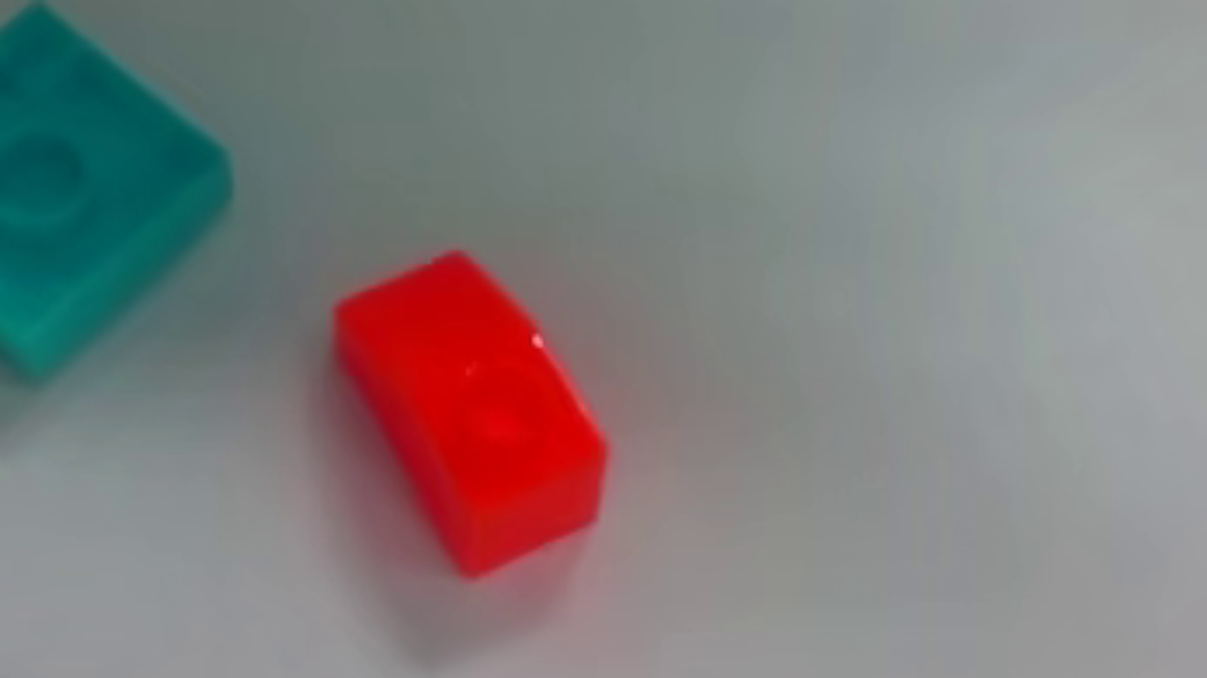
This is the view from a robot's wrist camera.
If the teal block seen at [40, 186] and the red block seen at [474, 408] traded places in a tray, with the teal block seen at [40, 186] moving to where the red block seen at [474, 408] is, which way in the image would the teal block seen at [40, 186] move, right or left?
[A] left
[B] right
B
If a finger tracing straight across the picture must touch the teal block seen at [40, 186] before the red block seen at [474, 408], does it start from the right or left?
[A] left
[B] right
A
